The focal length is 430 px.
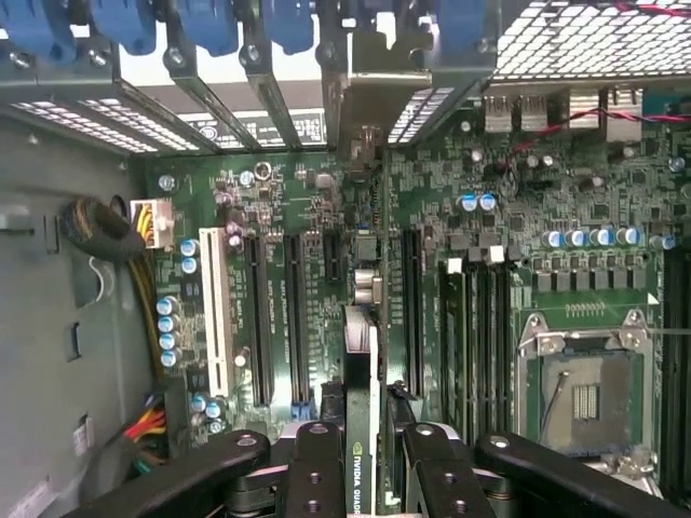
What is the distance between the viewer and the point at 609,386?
9.14 inches

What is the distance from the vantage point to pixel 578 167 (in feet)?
0.738

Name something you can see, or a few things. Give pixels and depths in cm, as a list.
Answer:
- motherboard (496, 216): 22.6 cm
- gpu (361, 372): 12.7 cm

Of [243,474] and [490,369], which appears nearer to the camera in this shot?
[243,474]

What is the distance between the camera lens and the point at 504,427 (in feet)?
0.765

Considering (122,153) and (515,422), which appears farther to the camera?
(515,422)

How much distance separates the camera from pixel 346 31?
4.40 inches

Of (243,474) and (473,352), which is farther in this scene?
(473,352)

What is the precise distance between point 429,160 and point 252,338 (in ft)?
0.435

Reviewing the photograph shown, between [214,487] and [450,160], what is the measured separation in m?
0.189

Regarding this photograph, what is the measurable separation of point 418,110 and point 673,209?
0.171 m

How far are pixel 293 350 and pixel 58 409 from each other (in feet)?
0.349

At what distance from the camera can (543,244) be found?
0.227 m

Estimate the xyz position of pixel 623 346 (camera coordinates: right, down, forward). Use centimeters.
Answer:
(15.3, 4.6, 23.1)

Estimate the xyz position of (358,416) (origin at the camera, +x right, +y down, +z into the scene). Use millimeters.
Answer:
(4, 45, 127)

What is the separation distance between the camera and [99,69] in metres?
0.112

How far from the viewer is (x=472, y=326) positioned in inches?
8.97

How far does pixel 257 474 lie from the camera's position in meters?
0.092
